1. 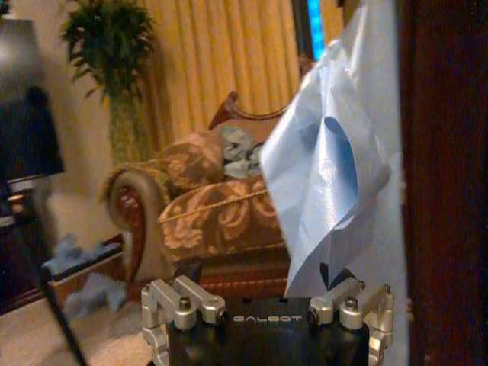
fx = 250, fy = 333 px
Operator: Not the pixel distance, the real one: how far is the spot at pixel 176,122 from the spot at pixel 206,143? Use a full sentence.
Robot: Between the spot at pixel 176,122 and the spot at pixel 206,143, the distance is 149 centimeters.
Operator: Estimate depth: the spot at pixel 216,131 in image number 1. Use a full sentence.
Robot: The spot at pixel 216,131 in image number 1 has a depth from the camera of 200 centimeters.
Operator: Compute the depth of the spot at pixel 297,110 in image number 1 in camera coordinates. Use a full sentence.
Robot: Measured from the camera, the spot at pixel 297,110 in image number 1 is 25 centimeters away.
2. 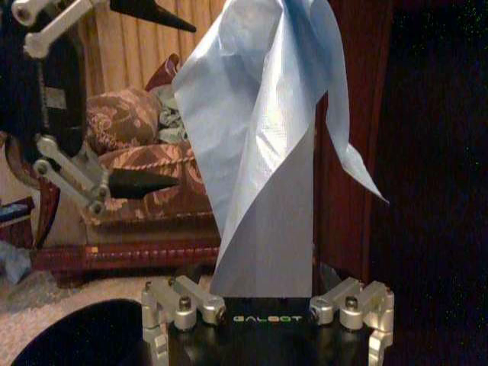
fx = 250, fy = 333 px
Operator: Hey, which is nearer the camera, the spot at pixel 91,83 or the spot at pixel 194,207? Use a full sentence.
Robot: In this photo, of the spot at pixel 91,83 and the spot at pixel 194,207, the one closer to the camera is the spot at pixel 194,207.
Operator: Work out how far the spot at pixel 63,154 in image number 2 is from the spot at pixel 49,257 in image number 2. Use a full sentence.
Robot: The 3D distance between the spot at pixel 63,154 in image number 2 and the spot at pixel 49,257 in image number 2 comes to 122 centimeters.
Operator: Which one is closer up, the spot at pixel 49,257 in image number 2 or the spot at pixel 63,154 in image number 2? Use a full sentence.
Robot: Between the spot at pixel 63,154 in image number 2 and the spot at pixel 49,257 in image number 2, the nearer to the camera turns out to be the spot at pixel 63,154 in image number 2.
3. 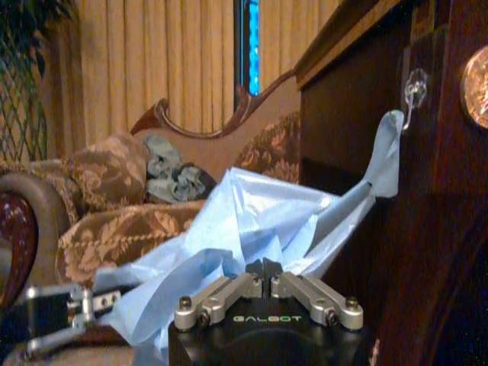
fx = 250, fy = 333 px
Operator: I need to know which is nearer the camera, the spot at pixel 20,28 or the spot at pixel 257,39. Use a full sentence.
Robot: Weighing the spot at pixel 20,28 against the spot at pixel 257,39 for camera distance, the nearer is the spot at pixel 20,28.
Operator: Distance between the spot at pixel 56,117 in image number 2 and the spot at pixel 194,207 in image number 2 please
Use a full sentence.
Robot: The segment joining the spot at pixel 56,117 in image number 2 and the spot at pixel 194,207 in image number 2 has a length of 78 centimeters.
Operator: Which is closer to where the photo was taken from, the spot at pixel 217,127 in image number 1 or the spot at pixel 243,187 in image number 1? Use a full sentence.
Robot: Of the spot at pixel 217,127 in image number 1 and the spot at pixel 243,187 in image number 1, the one in front from the camera's view is the spot at pixel 243,187 in image number 1.
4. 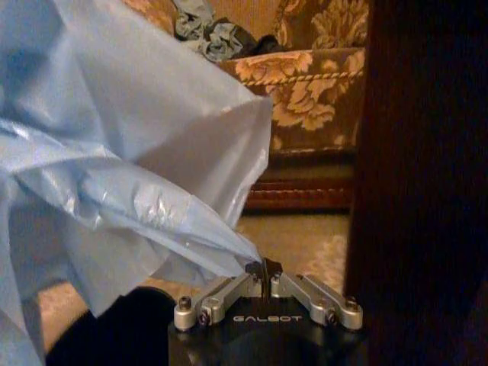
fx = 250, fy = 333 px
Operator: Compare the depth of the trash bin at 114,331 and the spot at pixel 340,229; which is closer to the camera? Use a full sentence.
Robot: Depth-wise, of the trash bin at 114,331 and the spot at pixel 340,229, the nearer is the trash bin at 114,331.
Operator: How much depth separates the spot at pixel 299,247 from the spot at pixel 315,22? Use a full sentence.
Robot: Compared with the spot at pixel 299,247, the spot at pixel 315,22 is farther from the lens by 31 centimeters.
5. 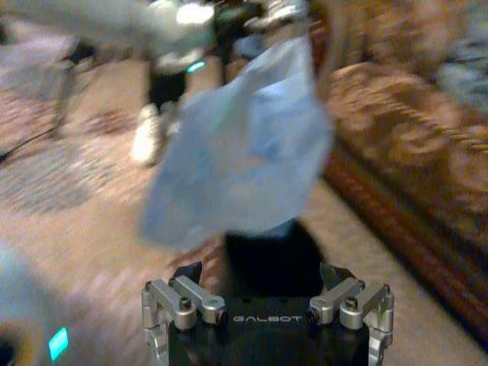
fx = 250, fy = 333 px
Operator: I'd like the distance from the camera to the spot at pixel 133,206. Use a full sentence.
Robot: The camera sees the spot at pixel 133,206 at a depth of 84 centimeters.
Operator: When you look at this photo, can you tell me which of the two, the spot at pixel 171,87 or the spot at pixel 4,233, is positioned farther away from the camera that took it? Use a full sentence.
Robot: Of the spot at pixel 171,87 and the spot at pixel 4,233, the one farther from the camera is the spot at pixel 171,87.
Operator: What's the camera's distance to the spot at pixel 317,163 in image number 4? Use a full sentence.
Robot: The spot at pixel 317,163 in image number 4 sits 87 centimeters from the camera.
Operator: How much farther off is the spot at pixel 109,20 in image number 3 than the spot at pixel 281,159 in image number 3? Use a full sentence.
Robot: The depth gap between the spot at pixel 281,159 in image number 3 and the farther spot at pixel 109,20 in image number 3 is 74 centimeters.
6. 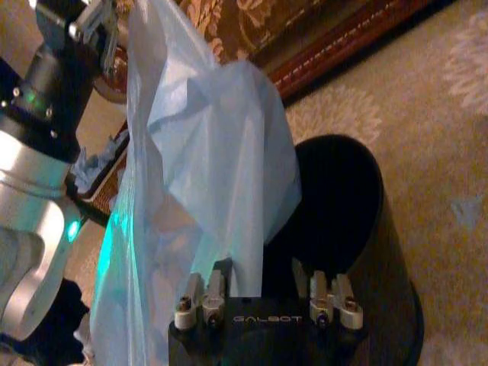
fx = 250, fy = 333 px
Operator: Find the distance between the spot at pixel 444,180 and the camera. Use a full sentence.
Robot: The image puts the spot at pixel 444,180 at a depth of 55 centimeters.
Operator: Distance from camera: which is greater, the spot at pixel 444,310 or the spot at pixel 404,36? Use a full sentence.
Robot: Comparing the spot at pixel 444,310 with the spot at pixel 404,36, the object at greater depth is the spot at pixel 404,36.
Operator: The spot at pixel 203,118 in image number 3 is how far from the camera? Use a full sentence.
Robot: The spot at pixel 203,118 in image number 3 is at a depth of 243 centimeters.
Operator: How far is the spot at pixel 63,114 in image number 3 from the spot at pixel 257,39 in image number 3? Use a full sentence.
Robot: The segment joining the spot at pixel 63,114 in image number 3 and the spot at pixel 257,39 in image number 3 has a length of 195 centimeters.
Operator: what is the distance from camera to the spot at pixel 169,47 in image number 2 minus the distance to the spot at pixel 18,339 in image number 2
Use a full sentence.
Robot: The depth gap between the spot at pixel 18,339 in image number 2 and the farther spot at pixel 169,47 in image number 2 is 154 centimeters.
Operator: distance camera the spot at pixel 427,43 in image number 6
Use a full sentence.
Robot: The range from the camera to the spot at pixel 427,43 in image number 6 is 75 centimeters.
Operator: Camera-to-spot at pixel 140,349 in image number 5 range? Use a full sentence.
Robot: The spot at pixel 140,349 in image number 5 lies at roughly 57 centimeters from the camera.
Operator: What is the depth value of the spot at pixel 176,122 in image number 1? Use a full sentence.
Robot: The spot at pixel 176,122 in image number 1 appears at a camera distance of 282 centimeters.
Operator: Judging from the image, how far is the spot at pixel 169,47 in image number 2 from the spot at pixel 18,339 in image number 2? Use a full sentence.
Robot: The actual distance between the spot at pixel 169,47 in image number 2 and the spot at pixel 18,339 in image number 2 is close to 212 centimeters.
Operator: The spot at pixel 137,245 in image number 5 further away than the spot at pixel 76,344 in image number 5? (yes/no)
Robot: Yes.
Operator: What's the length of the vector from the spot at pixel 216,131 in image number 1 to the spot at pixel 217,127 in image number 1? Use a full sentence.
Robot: The direct distance between the spot at pixel 216,131 in image number 1 and the spot at pixel 217,127 in image number 1 works out to 4 centimeters.
